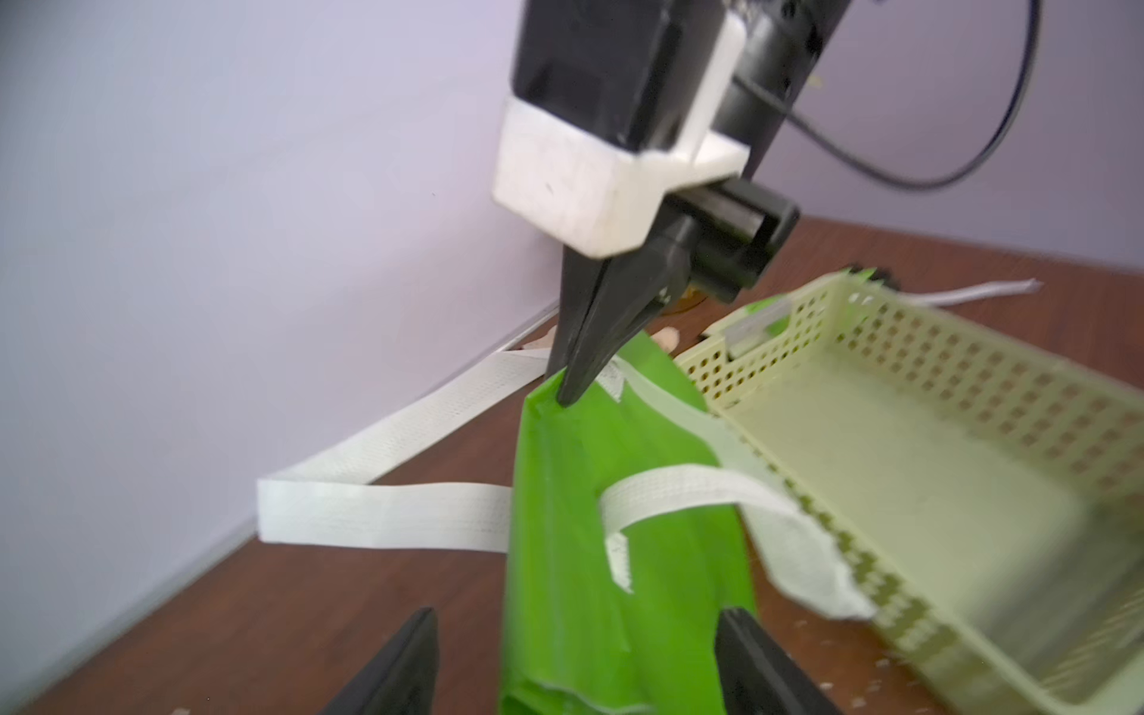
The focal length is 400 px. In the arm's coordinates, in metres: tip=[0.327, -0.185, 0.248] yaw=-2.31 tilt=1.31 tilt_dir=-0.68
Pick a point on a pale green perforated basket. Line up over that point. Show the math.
Pale green perforated basket: at (929, 346)
Going straight down, the gripper lands: below the picture
Offset right in the picture ≈ 0.282 m
Offset up in the picture ≈ 0.245 m
Picture right, in the arm's axes = (cos(yaw), sin(yaw)) = (cos(-2.31), sin(-2.31)) = (-0.674, -0.739)
Picture up, in the arm's axes = (-sin(yaw), cos(yaw)) = (0.739, -0.674)
Move = offset right × picture right + offset up × picture up = 0.282 × (-0.674, -0.739) + 0.245 × (0.739, -0.674) = (-0.009, -0.374) m
New position = tip + move = (0.327, -0.185) + (-0.009, -0.374) = (0.318, -0.559) m
Length of the move = √((-0.009)² + (-0.374)²) = 0.374 m
Already lined up (within 0.02 m)? 0.374 ≥ 0.02, so no
